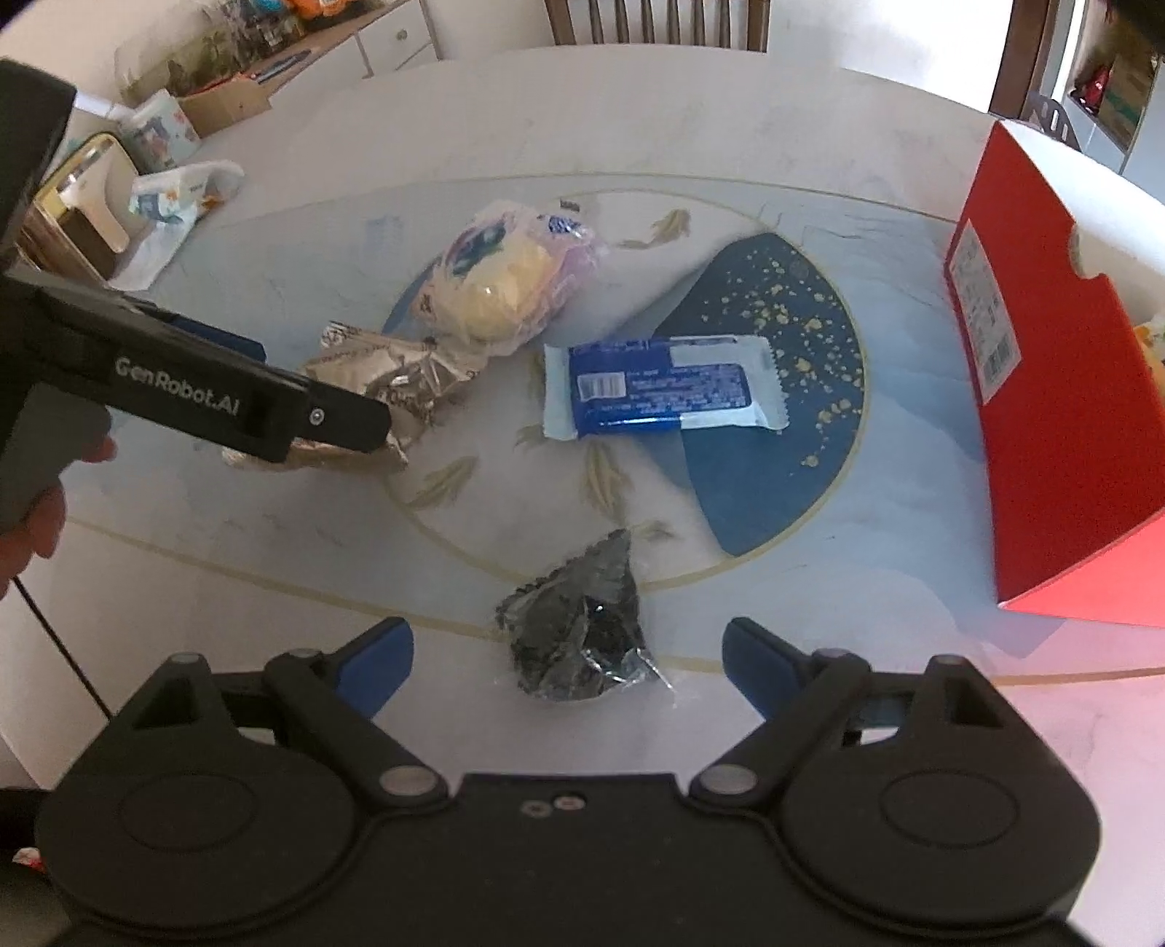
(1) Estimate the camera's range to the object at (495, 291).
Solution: Approximately 222 mm
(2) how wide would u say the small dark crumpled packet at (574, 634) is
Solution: Approximately 46 mm
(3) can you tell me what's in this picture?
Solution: a gripper is over a table with several wrapped items on it, another gripper arm reaches in from the left, and an open box stands on the right.
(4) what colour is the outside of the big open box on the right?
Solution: it's red.
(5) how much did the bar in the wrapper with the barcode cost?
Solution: i can't tell its price from the photo.
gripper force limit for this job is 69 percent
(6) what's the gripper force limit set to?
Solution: 69 percent
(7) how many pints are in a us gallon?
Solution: there are 8 pints in a us gallon.
